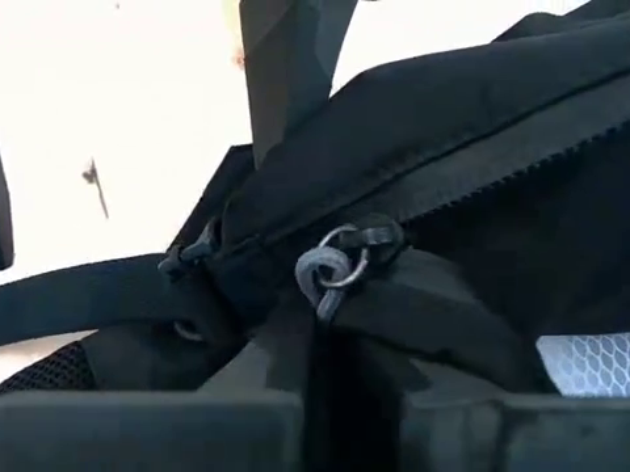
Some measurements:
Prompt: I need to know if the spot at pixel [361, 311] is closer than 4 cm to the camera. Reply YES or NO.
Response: NO.

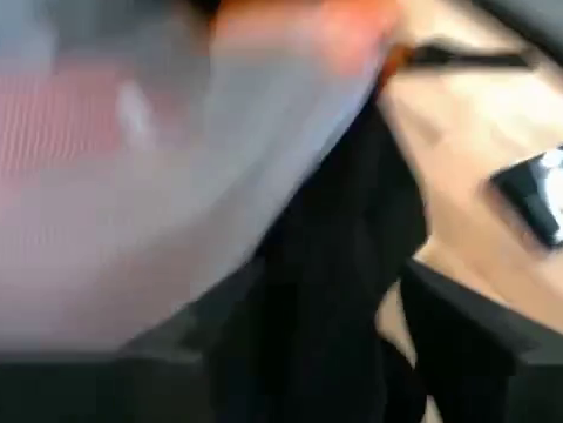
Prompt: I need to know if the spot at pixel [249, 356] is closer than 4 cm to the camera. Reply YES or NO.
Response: NO.

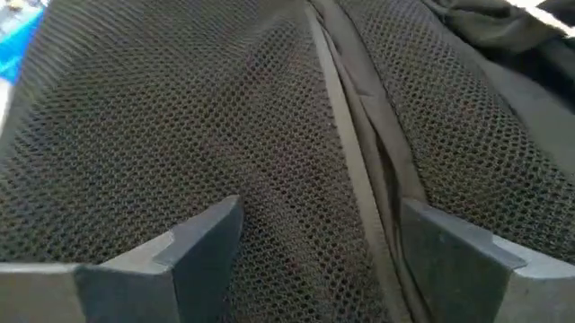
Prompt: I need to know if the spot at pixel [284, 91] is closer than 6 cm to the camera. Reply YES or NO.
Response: NO.

